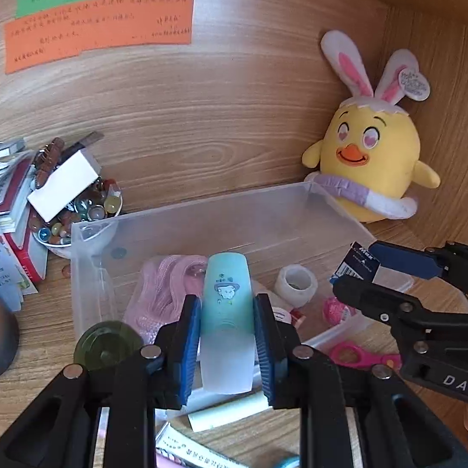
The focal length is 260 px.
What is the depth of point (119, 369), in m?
0.068
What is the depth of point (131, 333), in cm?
11.3
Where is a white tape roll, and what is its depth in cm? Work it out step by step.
Position in the image: (297, 283)
Edge pixels: (279, 271), (312, 296)
Size in pixels = sqrt((312 - 279)^2 + (296 - 271)^2) = 41 px
Actual size ≈ 3.9 cm
Depth = focal length * actual size / size in pixels = 260 * 3.9 / 41 = 24.7 cm
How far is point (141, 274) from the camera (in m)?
0.211
